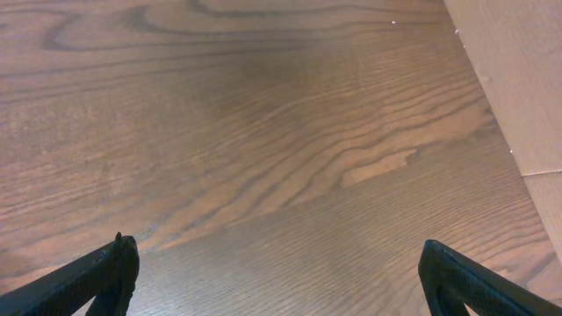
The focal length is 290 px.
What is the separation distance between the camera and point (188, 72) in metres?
0.347

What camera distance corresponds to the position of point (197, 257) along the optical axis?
1.004ft

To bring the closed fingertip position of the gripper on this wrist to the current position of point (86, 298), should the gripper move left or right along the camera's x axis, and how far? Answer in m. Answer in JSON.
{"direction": "left", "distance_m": 0.048}

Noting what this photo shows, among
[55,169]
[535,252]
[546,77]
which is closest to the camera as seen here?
[55,169]

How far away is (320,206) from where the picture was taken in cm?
34.5

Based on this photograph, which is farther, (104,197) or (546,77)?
(546,77)

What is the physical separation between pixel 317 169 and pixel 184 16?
0.258m

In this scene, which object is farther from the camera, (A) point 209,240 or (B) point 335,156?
(B) point 335,156

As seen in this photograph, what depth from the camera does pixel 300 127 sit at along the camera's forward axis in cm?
36.1

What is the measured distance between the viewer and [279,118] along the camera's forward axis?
358 mm

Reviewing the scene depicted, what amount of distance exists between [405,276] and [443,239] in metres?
0.075

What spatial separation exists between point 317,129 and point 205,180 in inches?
6.02

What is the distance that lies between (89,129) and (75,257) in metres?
0.134

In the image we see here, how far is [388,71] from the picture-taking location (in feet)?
1.344

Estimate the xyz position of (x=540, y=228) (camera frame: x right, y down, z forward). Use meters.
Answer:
(0.379, 0.104, 0.409)

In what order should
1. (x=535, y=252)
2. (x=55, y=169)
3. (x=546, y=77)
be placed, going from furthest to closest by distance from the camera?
(x=535, y=252) → (x=546, y=77) → (x=55, y=169)

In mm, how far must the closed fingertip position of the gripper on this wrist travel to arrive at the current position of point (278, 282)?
247

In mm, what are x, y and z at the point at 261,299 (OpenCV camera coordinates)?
(-19, 156, 310)

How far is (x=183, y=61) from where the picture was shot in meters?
0.349

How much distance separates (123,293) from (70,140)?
28.6 cm

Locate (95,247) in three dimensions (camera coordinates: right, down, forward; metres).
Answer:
(-0.187, 0.093, 0.288)

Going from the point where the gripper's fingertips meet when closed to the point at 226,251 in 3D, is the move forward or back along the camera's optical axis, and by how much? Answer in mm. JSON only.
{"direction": "forward", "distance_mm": 218}

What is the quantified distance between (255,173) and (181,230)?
10.3 centimetres

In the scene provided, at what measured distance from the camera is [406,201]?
0.372 m

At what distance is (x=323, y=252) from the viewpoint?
335 millimetres

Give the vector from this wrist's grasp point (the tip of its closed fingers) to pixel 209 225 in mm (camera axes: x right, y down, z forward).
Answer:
(-76, 41, 220)

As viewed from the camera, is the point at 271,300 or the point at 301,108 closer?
the point at 271,300
